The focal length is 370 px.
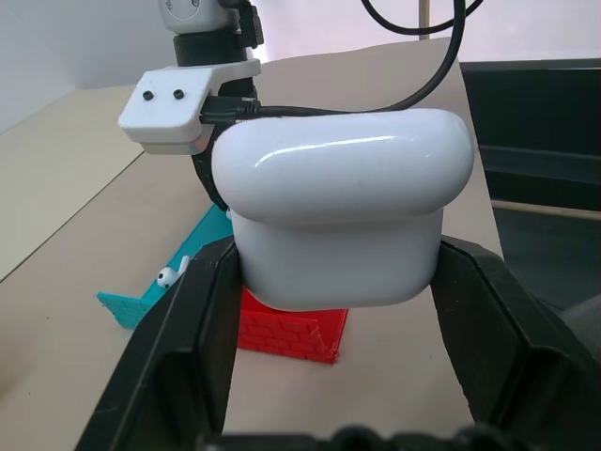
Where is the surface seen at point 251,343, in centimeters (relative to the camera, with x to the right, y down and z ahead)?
(-2.7, 6.3, 20.2)

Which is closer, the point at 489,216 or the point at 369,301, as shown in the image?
the point at 369,301

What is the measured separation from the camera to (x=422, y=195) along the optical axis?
70 mm

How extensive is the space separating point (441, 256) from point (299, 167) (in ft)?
0.141

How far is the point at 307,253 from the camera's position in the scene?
0.085 m

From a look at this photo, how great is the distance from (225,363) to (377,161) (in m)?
0.050

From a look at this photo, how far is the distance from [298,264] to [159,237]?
0.822ft

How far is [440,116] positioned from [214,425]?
0.073 m

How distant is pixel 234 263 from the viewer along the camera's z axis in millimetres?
87

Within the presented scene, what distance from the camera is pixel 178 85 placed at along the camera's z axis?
0.195 metres

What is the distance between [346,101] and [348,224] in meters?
0.411

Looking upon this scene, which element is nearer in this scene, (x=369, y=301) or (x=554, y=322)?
(x=554, y=322)

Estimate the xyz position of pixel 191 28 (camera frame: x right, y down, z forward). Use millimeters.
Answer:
(-64, -118, 217)

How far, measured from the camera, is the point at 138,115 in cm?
18.9

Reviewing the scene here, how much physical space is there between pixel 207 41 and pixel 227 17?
0.74 inches

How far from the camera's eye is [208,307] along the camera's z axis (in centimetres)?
6.7

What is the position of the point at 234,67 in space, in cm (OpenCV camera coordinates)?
(-4.0, -9.6, 22.1)

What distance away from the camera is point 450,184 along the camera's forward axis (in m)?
0.070

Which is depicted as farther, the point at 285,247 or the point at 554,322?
the point at 285,247

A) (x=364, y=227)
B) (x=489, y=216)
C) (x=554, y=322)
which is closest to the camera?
(x=554, y=322)

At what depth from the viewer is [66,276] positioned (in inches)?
11.51

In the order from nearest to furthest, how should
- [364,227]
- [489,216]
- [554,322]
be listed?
[554,322]
[364,227]
[489,216]

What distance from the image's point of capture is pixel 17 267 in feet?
1.044
